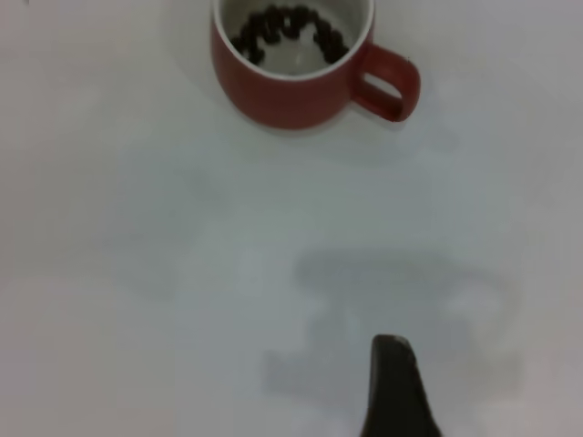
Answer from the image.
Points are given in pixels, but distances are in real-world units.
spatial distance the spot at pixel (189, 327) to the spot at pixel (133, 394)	5.0 cm
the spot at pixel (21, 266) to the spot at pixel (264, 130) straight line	16.5 cm
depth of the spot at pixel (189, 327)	32.8 cm
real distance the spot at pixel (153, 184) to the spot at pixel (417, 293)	17.3 cm
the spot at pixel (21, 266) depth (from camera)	32.9 cm
